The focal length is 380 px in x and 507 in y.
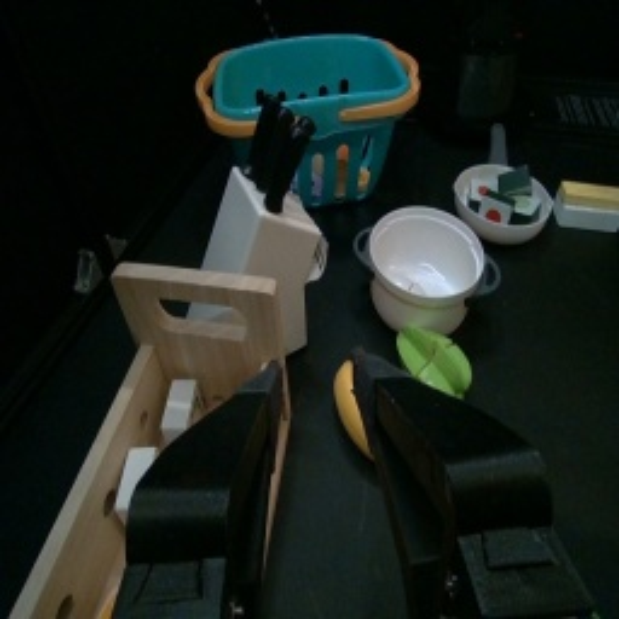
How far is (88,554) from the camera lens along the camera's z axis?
246mm

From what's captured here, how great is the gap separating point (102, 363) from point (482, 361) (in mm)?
386

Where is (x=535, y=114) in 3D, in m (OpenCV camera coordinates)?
(0.393, -0.261, 0.657)

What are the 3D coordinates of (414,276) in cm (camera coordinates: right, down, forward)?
(10.9, -2.9, 39.9)

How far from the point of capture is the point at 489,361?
1.202 ft

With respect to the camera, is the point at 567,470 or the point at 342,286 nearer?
the point at 567,470

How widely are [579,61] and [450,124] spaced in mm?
338

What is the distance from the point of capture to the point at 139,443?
29.8cm

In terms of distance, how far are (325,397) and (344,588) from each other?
4.85 inches

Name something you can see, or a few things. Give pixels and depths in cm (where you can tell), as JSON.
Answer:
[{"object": "white knife block", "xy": [262, 230], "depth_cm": 29.3}, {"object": "white bowl", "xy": [426, 262], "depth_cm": 40.5}, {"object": "teal basket", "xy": [310, 97]}, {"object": "small dish", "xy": [504, 204], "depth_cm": 46.9}, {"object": "banana", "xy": [354, 407]}]

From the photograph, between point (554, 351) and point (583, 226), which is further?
point (583, 226)

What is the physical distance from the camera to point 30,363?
0.391 m

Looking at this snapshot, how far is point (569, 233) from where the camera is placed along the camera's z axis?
0.471m

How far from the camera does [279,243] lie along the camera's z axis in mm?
306

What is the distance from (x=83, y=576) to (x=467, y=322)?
36.7 centimetres

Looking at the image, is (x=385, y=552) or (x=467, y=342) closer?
(x=385, y=552)

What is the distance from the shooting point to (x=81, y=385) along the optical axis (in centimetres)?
38.0

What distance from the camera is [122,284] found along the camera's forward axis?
11.18 inches
